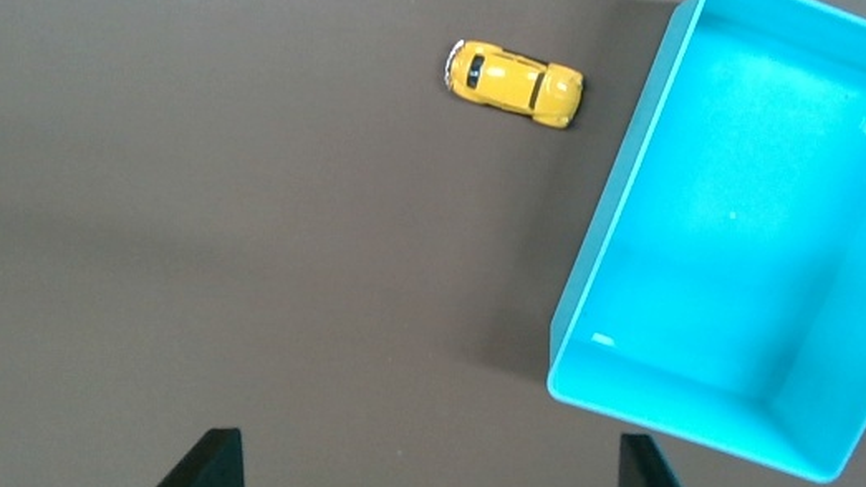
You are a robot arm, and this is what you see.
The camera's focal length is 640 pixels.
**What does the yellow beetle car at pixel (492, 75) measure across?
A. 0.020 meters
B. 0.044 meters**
B. 0.044 meters

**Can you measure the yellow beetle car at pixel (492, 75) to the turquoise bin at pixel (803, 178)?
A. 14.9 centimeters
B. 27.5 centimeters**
B. 27.5 centimeters

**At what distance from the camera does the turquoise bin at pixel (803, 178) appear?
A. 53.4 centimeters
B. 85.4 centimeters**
A. 53.4 centimeters

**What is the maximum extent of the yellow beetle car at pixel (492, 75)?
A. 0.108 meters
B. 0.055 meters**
A. 0.108 meters

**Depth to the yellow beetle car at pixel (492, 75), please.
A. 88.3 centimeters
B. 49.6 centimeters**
B. 49.6 centimeters

